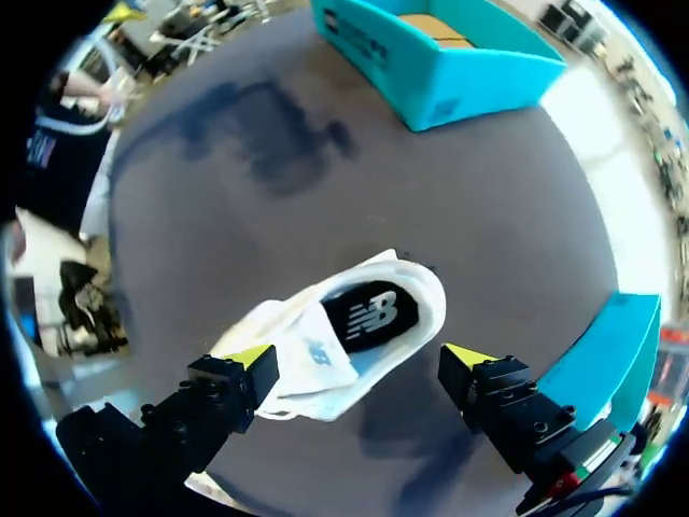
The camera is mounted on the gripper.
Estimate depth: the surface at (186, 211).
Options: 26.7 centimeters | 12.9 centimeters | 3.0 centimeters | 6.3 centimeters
26.7 centimeters
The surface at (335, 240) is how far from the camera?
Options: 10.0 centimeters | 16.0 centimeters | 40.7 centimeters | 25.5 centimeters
25.5 centimeters
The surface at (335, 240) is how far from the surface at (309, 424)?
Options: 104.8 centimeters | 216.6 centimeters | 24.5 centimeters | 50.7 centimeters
24.5 centimeters
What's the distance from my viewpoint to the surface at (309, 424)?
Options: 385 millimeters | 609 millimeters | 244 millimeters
244 millimeters
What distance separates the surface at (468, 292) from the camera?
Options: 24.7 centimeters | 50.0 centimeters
24.7 centimeters
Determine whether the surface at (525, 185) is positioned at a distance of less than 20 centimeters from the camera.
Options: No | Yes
No
